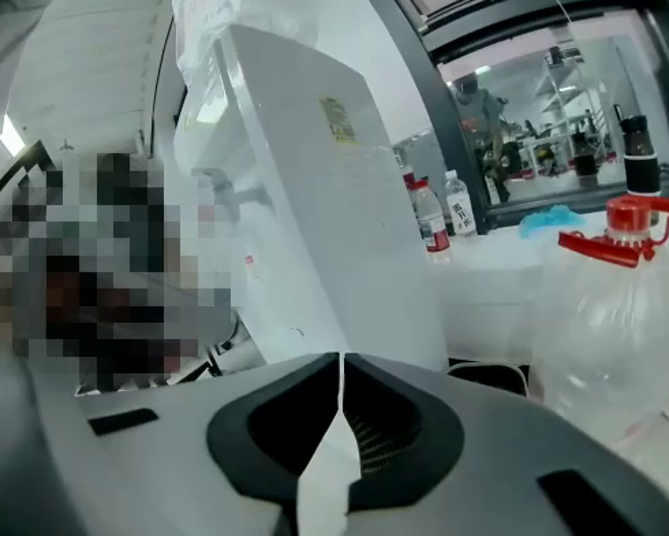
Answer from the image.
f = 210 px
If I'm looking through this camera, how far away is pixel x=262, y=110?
about 151 millimetres
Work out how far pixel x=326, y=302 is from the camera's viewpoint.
about 194 millimetres
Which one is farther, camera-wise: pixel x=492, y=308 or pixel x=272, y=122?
pixel x=492, y=308
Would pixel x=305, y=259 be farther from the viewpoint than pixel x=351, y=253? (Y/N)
N
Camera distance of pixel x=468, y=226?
about 498 millimetres
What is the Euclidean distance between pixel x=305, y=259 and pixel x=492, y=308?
about 480 millimetres
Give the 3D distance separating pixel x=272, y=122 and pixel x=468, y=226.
about 549 millimetres
